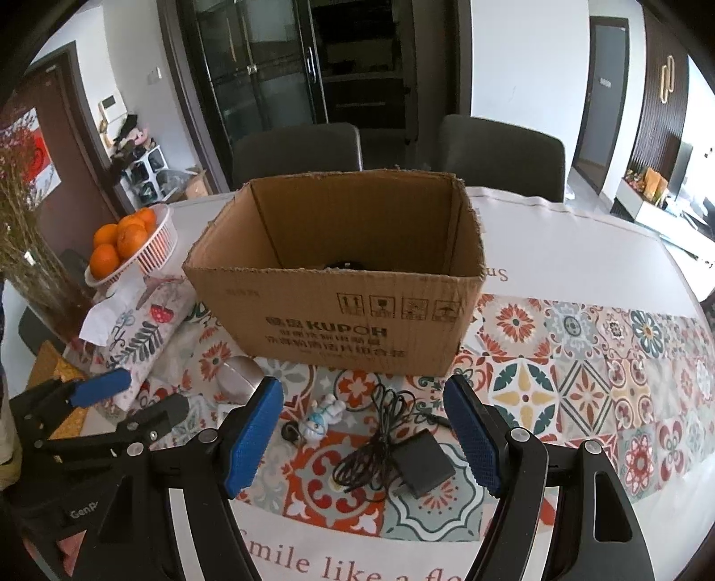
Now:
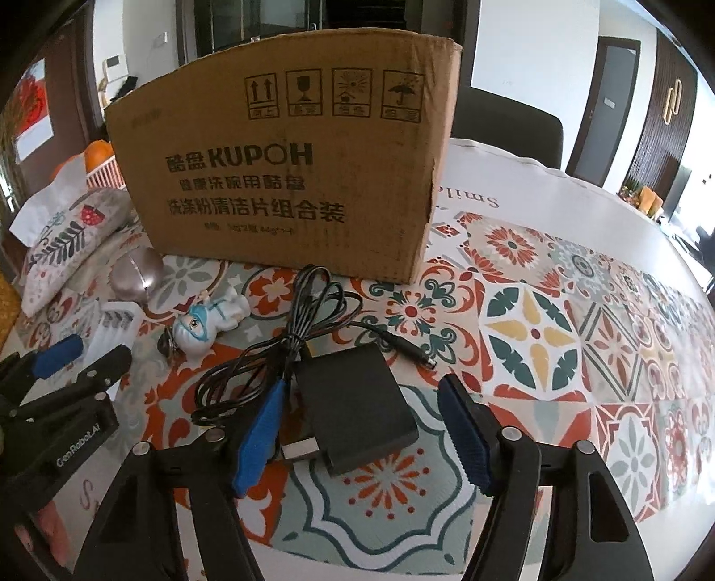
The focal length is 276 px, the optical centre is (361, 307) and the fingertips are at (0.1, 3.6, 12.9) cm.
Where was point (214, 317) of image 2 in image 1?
[326, 418]
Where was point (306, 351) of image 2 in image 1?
[390, 438]
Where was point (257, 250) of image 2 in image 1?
[340, 362]
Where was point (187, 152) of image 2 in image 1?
[287, 318]
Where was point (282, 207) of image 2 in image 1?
[363, 350]
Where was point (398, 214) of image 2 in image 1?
[439, 354]
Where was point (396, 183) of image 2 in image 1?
[438, 344]
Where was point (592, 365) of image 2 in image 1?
[565, 414]
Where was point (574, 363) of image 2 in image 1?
[551, 414]
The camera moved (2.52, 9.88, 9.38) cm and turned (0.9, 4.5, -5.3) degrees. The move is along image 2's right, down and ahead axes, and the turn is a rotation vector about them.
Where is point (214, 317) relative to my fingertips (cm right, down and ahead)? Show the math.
In image 1: (326, 418)
Lens distortion: too large to triangulate
Estimated depth ≈ 14.5 cm
Right of the camera ≈ -8.6 cm
Down from the camera ≈ 0.6 cm
From the fingertips = (right, down, depth) - fingertips = (-8.6, 0.6, 14.5) - (0.1, 3.6, 12.9) = (-8.7, -3.0, 1.6) cm
Is that point where the fingertips would close? no
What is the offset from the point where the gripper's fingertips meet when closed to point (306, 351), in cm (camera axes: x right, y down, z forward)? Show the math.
In image 1: (390, 438)
Lens distortion: too large to triangulate
Estimated depth ≈ 12.9 cm
Right of the camera = (x - centre x) · depth / focal length = (306 - 361) · 12.9 / 276 = -2.6 cm
Down from the camera = (y - centre y) · depth / focal length = (351 - 307) · 12.9 / 276 = 2.1 cm
From the fingertips = (right, down, depth) - fingertips = (-2.6, 2.1, 12.9) - (0.1, 3.6, 12.9) = (-2.7, -1.5, 0.0) cm
Is that point where the fingertips would close? maybe
